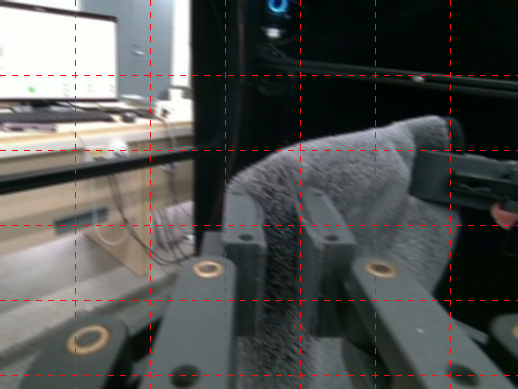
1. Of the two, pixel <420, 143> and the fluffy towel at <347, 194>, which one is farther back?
pixel <420, 143>
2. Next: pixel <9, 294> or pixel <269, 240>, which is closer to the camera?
pixel <269, 240>
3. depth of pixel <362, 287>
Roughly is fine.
3 in
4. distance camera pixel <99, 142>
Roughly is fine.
50 in
